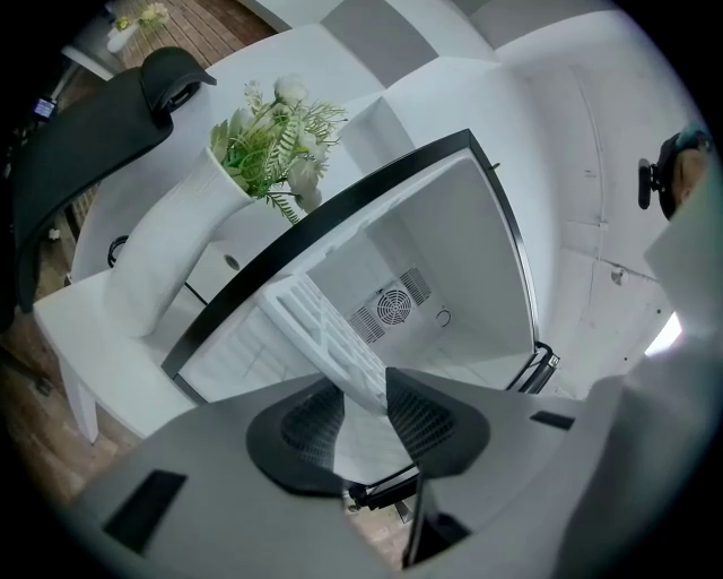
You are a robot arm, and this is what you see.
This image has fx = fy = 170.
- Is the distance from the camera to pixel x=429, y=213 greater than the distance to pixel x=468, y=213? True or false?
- True.
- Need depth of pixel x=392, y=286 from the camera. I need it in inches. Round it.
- 14 in.
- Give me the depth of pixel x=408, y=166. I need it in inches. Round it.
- 5 in.
